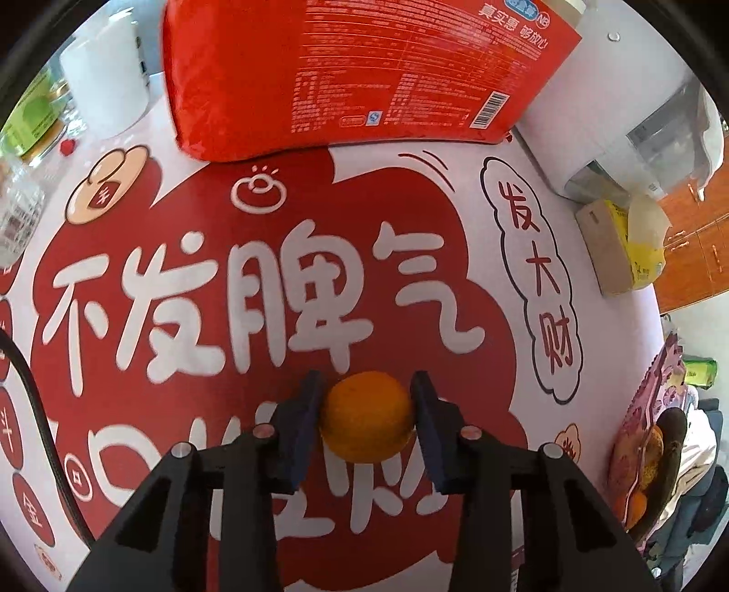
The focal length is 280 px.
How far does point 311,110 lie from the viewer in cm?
12.4

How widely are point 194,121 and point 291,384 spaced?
0.494 feet

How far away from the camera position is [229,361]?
0.401 ft

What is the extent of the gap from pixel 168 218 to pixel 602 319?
14.89 inches

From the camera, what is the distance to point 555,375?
0.573ft

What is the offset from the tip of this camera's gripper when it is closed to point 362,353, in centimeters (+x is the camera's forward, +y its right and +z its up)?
(1.0, 0.0, 1.2)

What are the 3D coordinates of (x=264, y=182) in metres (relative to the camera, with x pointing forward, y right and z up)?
(0.150, -0.059, 0.077)

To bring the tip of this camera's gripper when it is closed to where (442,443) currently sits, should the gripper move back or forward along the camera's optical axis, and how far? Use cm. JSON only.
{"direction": "back", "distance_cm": 6.0}

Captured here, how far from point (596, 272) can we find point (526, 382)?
0.179 m

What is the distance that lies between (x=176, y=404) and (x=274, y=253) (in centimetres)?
9.4

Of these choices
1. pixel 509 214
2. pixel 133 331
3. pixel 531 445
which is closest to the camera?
pixel 133 331

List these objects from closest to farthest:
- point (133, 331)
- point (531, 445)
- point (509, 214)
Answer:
1. point (133, 331)
2. point (531, 445)
3. point (509, 214)

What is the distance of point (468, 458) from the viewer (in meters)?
0.065

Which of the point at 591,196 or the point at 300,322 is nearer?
the point at 300,322

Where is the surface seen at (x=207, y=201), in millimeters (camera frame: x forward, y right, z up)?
(138, -91, 63)

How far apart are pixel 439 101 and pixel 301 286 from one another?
0.151 meters

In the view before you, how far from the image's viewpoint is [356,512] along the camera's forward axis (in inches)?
4.66

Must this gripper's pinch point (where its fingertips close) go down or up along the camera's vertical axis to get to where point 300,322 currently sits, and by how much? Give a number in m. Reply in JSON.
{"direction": "up", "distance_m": 0.028}

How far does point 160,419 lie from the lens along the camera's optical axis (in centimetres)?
10.4

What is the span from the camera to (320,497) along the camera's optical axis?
0.381 ft

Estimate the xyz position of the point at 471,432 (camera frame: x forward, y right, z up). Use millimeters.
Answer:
(72, 32, -36)

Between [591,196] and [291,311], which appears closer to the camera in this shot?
[291,311]

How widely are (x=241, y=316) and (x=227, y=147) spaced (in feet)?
0.324

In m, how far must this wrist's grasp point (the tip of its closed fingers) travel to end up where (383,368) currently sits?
0.016

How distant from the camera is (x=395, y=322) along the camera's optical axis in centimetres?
15.0

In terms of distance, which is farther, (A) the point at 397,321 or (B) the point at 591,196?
(B) the point at 591,196

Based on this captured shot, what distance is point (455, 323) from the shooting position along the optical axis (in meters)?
0.160
